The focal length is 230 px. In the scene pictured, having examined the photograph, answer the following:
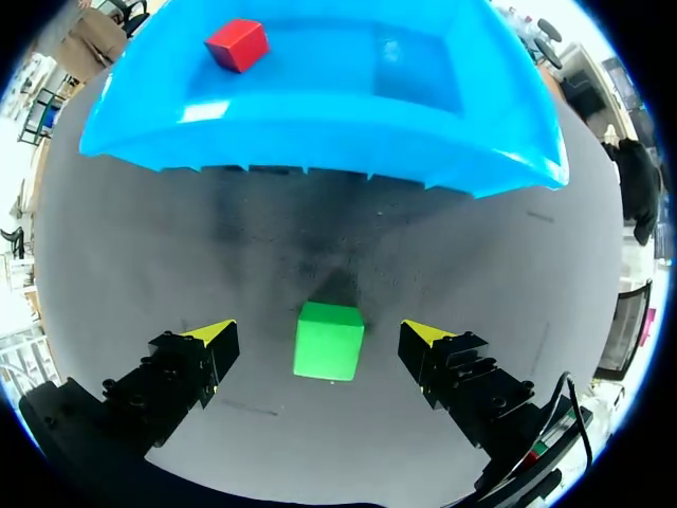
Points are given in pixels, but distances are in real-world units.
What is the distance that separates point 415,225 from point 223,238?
109 millimetres

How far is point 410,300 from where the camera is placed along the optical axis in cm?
11.8

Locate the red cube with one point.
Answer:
(235,46)

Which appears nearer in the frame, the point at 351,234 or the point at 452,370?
the point at 452,370

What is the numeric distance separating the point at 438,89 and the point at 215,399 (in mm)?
275

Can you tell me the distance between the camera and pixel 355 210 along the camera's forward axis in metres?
0.119

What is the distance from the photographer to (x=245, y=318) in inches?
4.76

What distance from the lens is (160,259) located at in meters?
0.121

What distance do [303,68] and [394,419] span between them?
0.252 metres

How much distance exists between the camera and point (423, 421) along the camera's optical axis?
0.120 m

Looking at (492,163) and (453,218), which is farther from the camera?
(453,218)

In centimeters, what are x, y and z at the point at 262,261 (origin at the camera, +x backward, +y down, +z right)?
(-12.0, 0.8, -3.5)

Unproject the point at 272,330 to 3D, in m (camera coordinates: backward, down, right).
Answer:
(-0.121, 0.048, -0.031)

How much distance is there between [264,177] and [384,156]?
6.8 centimetres

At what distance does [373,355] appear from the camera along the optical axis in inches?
4.69

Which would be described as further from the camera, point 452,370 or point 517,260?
point 517,260

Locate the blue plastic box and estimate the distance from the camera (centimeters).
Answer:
(317, 111), 5.1 centimeters

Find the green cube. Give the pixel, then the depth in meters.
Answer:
[329, 338], 0.091 meters

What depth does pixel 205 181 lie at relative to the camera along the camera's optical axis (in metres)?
0.119

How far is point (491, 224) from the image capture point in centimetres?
11.6
